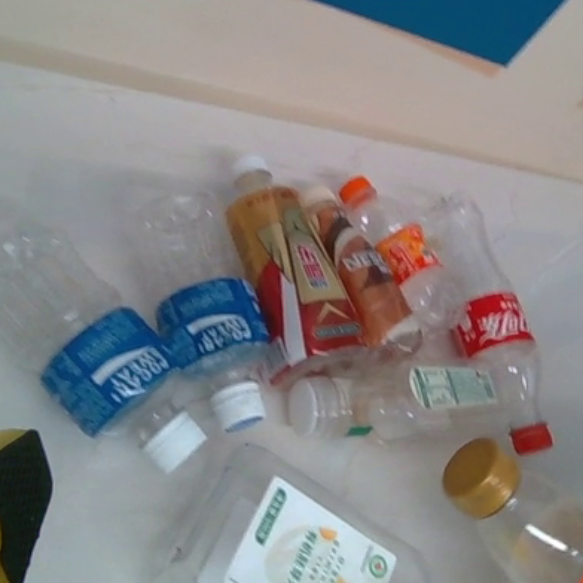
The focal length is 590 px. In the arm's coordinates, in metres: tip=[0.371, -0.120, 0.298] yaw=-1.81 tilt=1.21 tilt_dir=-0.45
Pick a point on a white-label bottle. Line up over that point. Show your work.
White-label bottle: pixel (308, 558)
Spot straight below the gripper: below the picture
Offset right in the picture: about 0.107 m
Offset up in the picture: about 0.039 m
Picture right, in the arm's axes = (cos(yaw), sin(yaw)) = (cos(-1.81), sin(-1.81)) = (-0.237, -0.972)
Picture up, in the arm's axes = (-sin(yaw), cos(yaw)) = (0.972, -0.237)
Move = offset right * picture right + offset up * picture up = 0.107 * (-0.237, -0.972) + 0.039 * (0.972, -0.237) = (0.013, -0.113) m
Target = tip + move = (0.371, -0.120) + (0.013, -0.113) = (0.384, -0.233) m
Distance to move = sqrt(0.013^2 + (-0.113)^2) = 0.114 m
Lined up before the move (within 0.02 m)? 0.114 >= 0.02, so no
